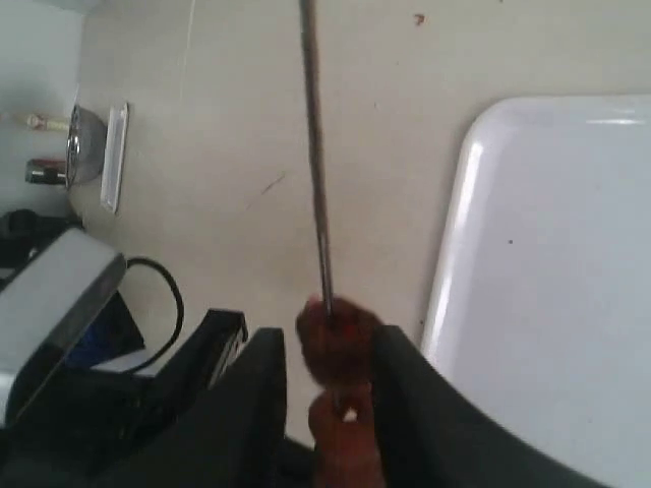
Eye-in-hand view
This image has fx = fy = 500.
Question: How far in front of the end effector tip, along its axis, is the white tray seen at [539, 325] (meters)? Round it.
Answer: To be level with the white tray seen at [539, 325], the gripper must still advance 0.12 m.

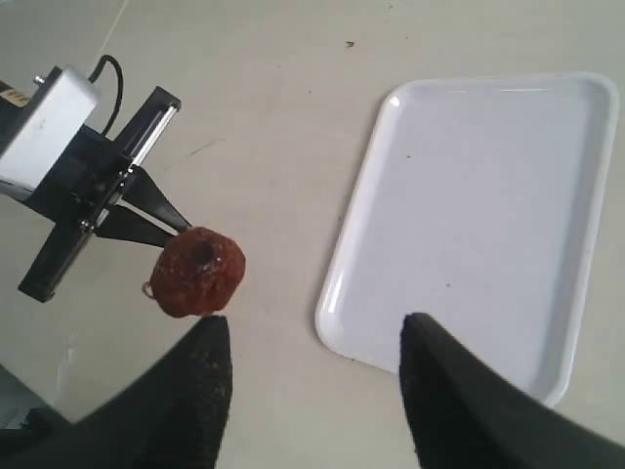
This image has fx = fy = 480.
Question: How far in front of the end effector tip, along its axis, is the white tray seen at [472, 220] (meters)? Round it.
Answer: To be level with the white tray seen at [472, 220], the gripper must still advance 0.26 m.

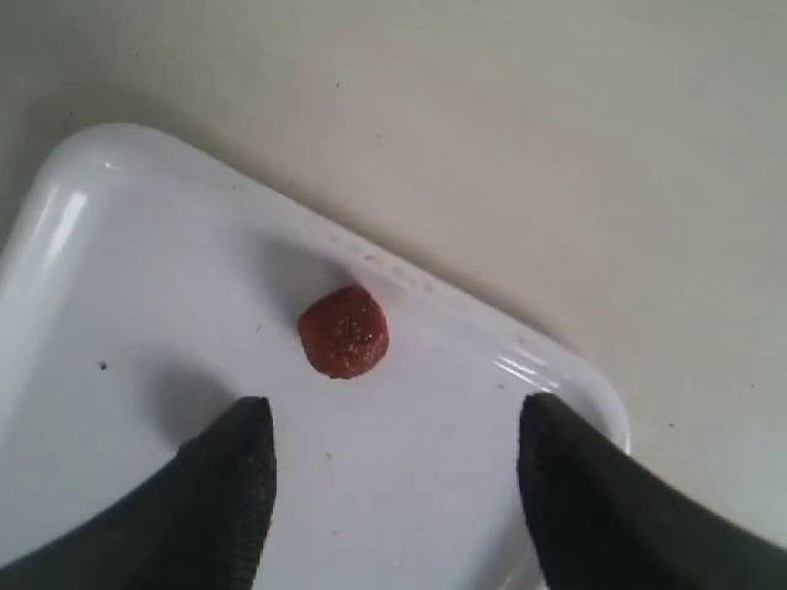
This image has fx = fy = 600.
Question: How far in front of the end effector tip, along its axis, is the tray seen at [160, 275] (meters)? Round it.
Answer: To be level with the tray seen at [160, 275], the gripper must still advance 0.08 m.

